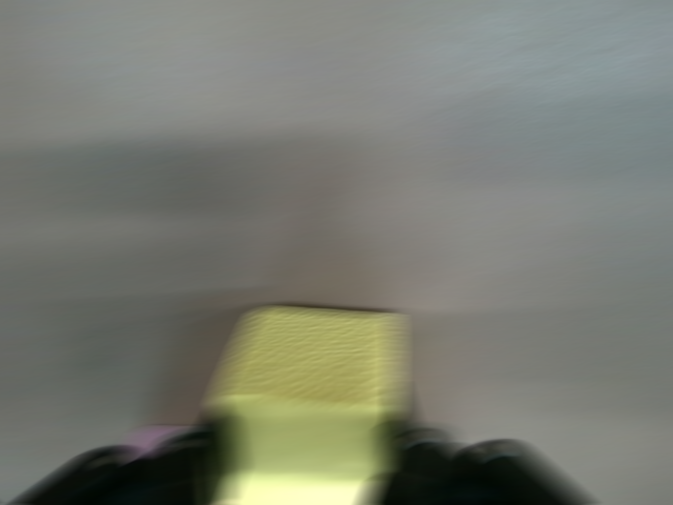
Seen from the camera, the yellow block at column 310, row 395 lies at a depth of 124 millimetres.
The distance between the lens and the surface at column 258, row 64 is 156 millimetres.
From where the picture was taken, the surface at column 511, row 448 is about 107 millimetres away.
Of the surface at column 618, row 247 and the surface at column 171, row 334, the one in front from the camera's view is the surface at column 618, row 247.
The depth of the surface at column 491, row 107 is 155 millimetres.
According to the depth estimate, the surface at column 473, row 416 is 199 millimetres from the camera.
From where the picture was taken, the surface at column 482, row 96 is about 154 millimetres away.
